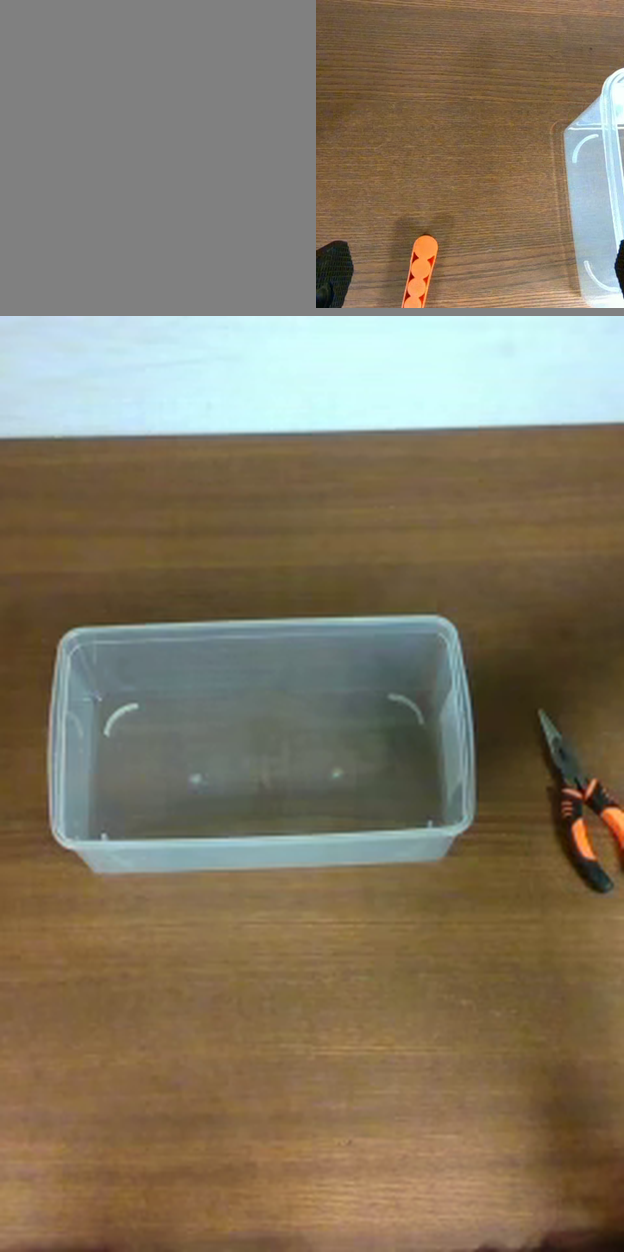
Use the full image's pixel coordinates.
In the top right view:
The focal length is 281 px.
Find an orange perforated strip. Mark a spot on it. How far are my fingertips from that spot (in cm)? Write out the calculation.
Where the fingertips would meet: at (483, 255), depth ~ 9.5 cm
Orange perforated strip: at (420, 275), depth ~ 21.5 cm
Ahead = object depth - fingertip depth = 21.5 - 9.5 = 12.0 cm
Right of the fingertips ~ -4.9 cm
Down from the fingertips ~ 5.8 cm
Total distance = sqrt(ahead**2 + right**2 + down**2) = sqrt(12.0**2 + (-4.9)**2 + 5.8**2) = 14.2 cm
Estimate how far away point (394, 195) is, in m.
0.248
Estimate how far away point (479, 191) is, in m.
0.257
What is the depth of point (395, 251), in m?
0.238
